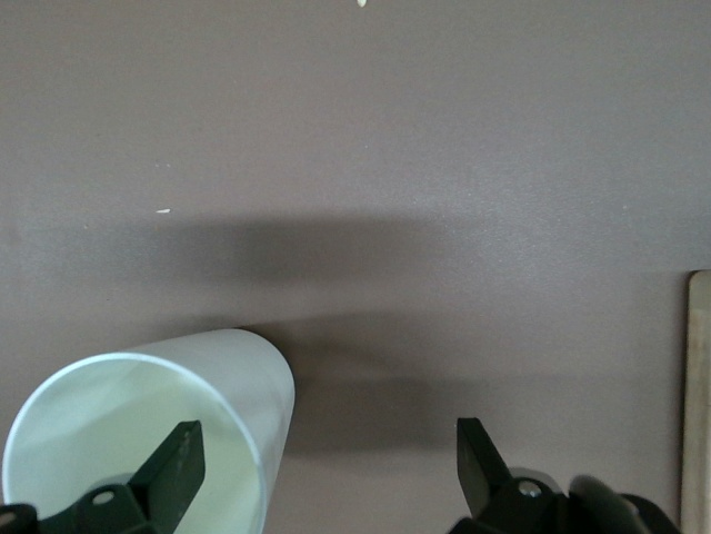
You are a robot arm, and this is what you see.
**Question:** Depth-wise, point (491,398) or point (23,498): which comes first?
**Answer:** Point (23,498).

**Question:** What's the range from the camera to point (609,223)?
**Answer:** ~18.0 cm.

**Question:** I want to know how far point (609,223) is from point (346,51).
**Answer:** ~13.4 cm.

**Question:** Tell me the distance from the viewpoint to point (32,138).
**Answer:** ~19.7 cm.

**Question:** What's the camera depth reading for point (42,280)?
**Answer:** ~20.1 cm.

